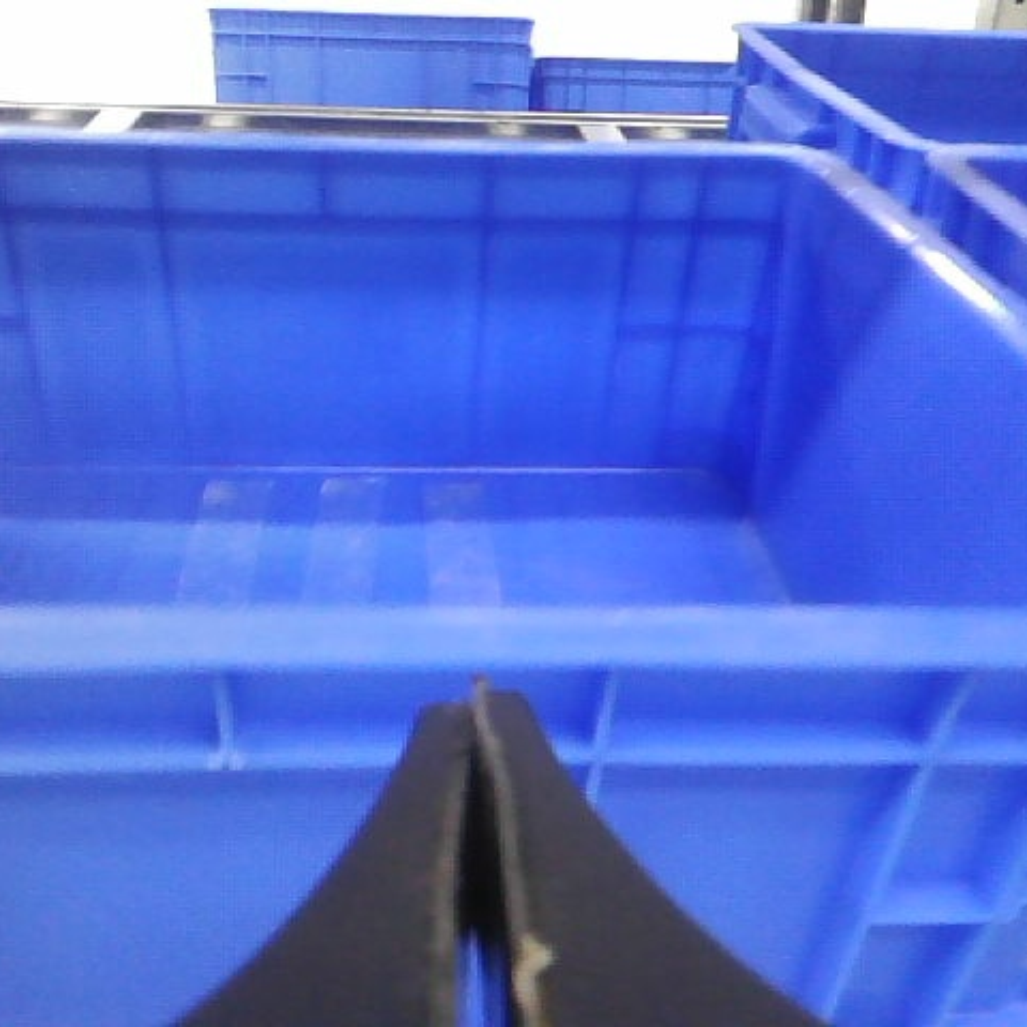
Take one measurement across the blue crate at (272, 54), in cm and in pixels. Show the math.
Actual size ≈ 40.7 cm
Edges: (215, 55), (530, 65)
Apparent size = √((530 - 215)² + (65 - 55)²) = 315 px
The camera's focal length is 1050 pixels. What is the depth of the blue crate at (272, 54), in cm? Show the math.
Depth = focal length × actual size / apparent size = 1050 × 40.7 / 315 = 135.7 cm
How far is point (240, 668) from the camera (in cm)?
18.2
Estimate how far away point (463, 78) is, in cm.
138.4
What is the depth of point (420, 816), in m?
0.087
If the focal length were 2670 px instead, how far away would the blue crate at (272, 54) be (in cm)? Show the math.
Depth = focal length × actual size / apparent size = 2670 × 40.7 / 315 = 345.0 cm
